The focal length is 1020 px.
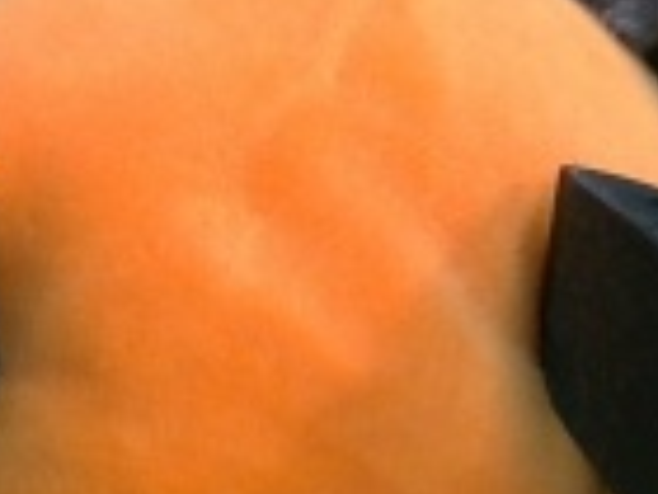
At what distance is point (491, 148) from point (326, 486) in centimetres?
3.5

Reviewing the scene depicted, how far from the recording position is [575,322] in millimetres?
94

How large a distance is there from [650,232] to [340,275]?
25 mm

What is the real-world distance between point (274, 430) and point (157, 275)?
1.7 centimetres

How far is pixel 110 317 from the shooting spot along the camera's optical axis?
90 millimetres

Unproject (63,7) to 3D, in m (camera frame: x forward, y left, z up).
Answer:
(0.099, 0.027, 0.024)

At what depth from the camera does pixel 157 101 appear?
9.5 cm

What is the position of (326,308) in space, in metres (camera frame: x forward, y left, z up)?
(0.091, 0.001, -0.005)

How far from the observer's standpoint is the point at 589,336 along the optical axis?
9.2 centimetres

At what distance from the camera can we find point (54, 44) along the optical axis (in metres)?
0.10

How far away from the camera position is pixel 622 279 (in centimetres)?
8.8

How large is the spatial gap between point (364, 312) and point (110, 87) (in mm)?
32

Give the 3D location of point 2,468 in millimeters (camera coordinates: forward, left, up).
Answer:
(87, 28, -19)

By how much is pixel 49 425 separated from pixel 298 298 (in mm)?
24

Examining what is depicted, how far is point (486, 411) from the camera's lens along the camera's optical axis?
0.09 meters

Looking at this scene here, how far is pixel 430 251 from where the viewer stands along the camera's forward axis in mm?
95

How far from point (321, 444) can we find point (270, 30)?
0.04m

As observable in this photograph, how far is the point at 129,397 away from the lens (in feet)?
0.29
